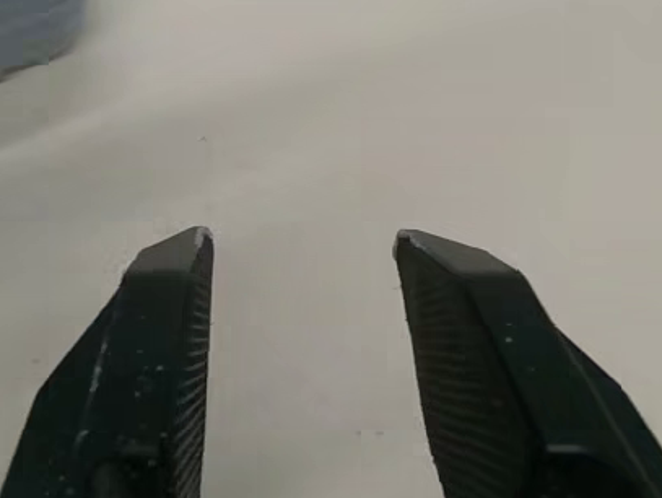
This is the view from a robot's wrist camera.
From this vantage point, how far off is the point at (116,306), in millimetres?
That's 69mm.

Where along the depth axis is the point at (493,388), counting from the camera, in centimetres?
Around 6.7cm.

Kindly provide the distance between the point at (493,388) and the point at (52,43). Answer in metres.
About 0.148m apart.

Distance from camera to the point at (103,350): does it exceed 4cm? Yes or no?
Yes

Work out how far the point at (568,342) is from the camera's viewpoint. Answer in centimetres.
It's 7.2cm away.

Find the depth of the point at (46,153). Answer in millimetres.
Roughly 161mm from the viewpoint.

